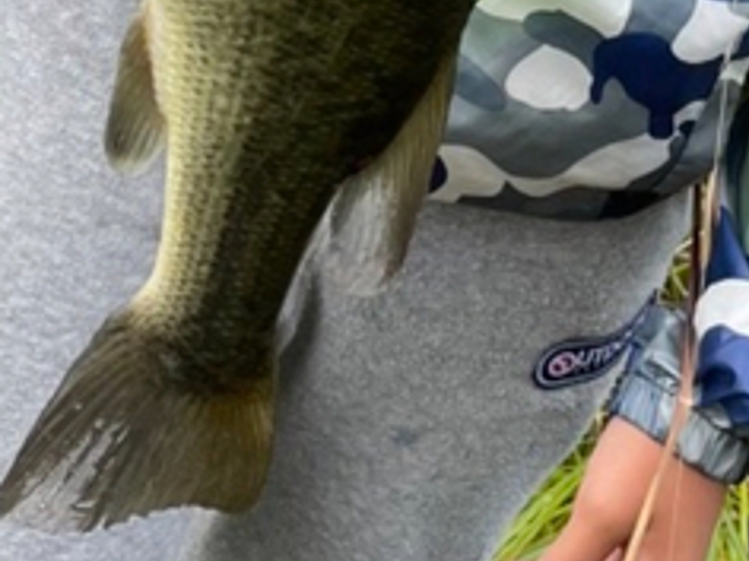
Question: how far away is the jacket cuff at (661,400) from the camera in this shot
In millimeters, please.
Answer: 1505 mm

